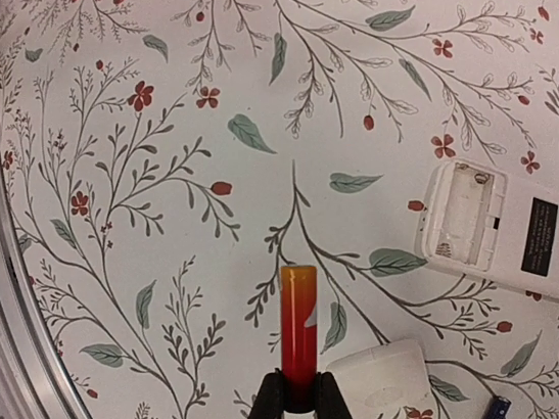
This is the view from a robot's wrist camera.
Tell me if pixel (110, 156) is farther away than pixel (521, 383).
Yes

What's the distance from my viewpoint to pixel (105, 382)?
17.9 centimetres

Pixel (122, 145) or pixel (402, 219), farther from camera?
Pixel (122, 145)

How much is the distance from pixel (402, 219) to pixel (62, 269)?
20.4 centimetres

